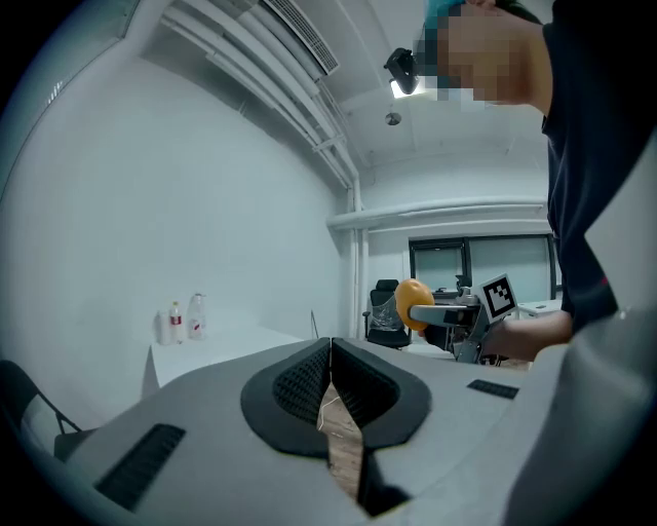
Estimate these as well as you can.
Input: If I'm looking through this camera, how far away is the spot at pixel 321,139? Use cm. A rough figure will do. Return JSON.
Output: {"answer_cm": 172}
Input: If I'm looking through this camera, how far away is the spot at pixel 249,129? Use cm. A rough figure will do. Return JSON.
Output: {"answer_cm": 124}
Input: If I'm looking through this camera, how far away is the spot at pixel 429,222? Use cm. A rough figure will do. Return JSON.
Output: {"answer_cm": 230}
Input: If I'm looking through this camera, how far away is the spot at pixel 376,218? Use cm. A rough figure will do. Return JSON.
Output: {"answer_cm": 219}
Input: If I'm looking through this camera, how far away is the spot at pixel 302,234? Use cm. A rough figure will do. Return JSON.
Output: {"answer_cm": 199}
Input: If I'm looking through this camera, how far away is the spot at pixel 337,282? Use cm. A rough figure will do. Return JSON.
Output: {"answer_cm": 278}
